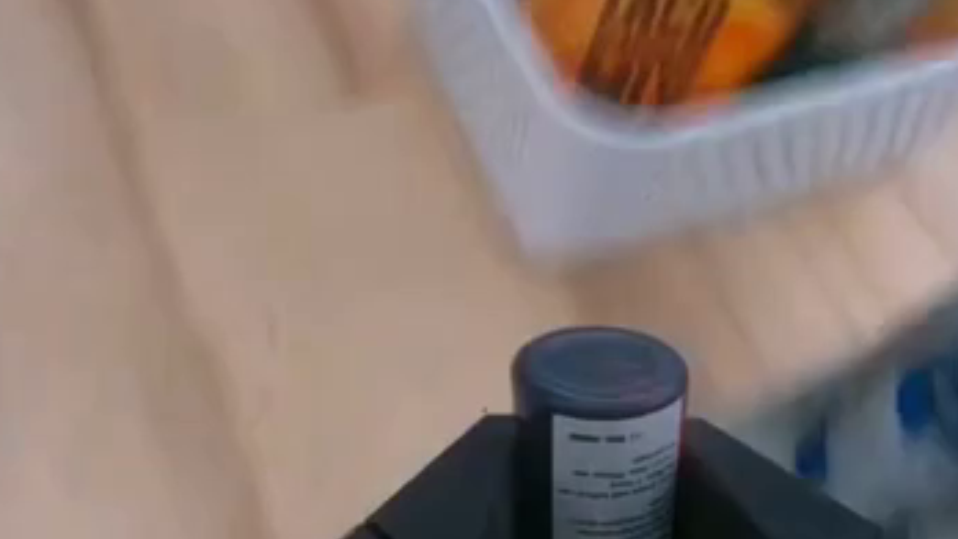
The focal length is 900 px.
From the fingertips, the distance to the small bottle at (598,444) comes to 2.1 cm.
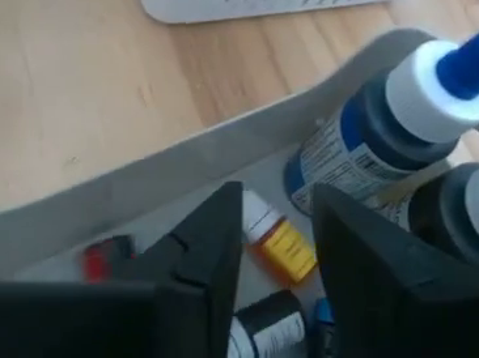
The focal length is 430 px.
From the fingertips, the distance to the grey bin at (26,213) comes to 7.1 cm.
